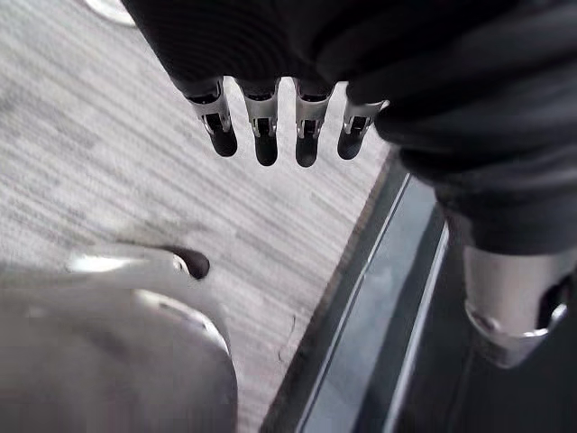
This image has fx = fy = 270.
Give me the depth of the surface at (130, 393). (in inches) 5.4 inches.
Can you estimate how far the surface at (524, 236) is from the surface at (306, 229) in inches? 23.9 inches.
How far does the surface at (306, 259) lie from the point of view of this shot in inches? 25.8 inches.
how much behind the surface at (524, 236) is the surface at (306, 229)
(in inches) 23.9 inches.
checking depth order, the surface at (46, 262) or the surface at (221, 409) nearer the camera? The surface at (221, 409).
Depth reading at the surface at (330, 356) in inches? 19.7 inches.
